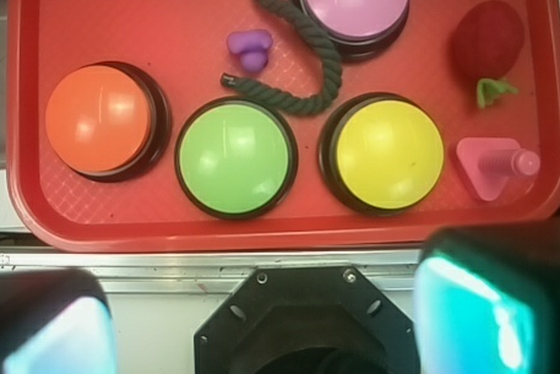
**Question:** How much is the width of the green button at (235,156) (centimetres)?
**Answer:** About 8.1 centimetres

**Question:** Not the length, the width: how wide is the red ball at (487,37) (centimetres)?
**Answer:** About 5.3 centimetres

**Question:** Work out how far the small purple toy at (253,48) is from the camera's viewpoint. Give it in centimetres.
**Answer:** About 27.5 centimetres

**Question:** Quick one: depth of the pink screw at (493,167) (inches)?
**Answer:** About 10.8 inches

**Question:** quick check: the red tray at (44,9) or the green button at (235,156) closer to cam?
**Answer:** The green button

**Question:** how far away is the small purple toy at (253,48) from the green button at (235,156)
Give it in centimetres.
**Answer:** About 7.5 centimetres

